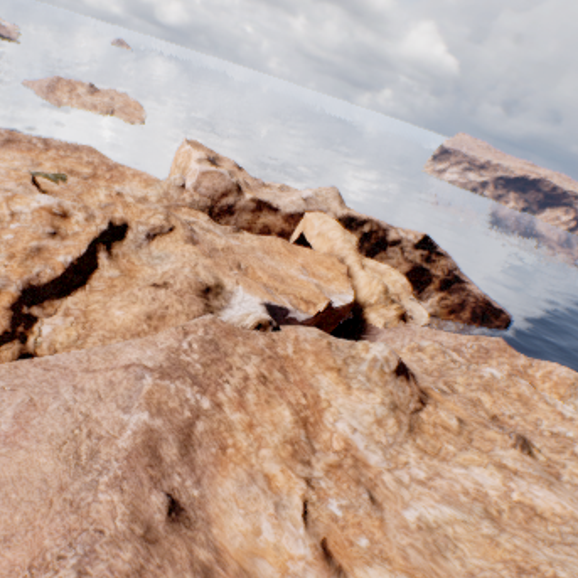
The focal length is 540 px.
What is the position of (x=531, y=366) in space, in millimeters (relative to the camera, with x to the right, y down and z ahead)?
(21750, 7354, 53652)

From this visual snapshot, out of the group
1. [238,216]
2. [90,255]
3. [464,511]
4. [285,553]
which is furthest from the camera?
[238,216]

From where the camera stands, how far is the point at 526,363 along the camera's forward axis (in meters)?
53.7

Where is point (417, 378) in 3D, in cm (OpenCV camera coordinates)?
(828, 610, 3775)

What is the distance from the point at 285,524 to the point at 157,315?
15272mm

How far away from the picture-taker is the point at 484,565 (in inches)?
900

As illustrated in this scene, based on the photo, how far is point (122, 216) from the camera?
42.5 meters

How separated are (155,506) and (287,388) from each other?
1203 centimetres

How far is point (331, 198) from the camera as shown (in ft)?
252

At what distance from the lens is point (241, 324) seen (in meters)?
32.6

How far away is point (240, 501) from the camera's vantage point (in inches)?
812

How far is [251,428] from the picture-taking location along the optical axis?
80.5ft

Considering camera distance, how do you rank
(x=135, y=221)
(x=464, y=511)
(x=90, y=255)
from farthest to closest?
(x=135, y=221)
(x=90, y=255)
(x=464, y=511)

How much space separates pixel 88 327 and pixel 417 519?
20.2m

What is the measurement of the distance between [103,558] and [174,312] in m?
18.1

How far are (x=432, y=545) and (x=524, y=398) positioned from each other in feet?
70.3

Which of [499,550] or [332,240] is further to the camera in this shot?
[332,240]

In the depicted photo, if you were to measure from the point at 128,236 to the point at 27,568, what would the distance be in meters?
30.4

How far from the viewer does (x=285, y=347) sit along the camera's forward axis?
32478mm

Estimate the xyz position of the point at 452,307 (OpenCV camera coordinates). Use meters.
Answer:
(22.39, 2.92, 81.33)

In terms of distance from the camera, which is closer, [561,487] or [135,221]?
[561,487]

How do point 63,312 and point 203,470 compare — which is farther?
point 63,312

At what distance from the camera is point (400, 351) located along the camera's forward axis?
45532 mm
